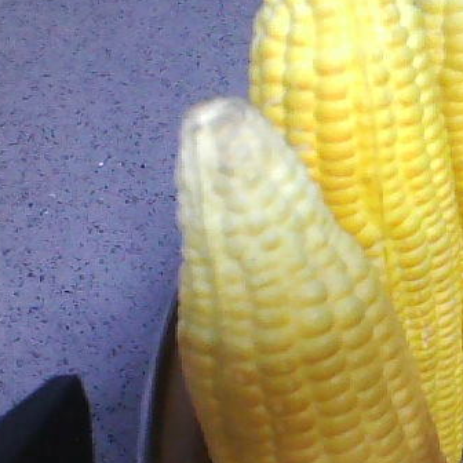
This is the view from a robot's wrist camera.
> Please find the distance between the cob at pixel [299, 371] and the gripper's fingertips. [mm] Leave out the unit.
8
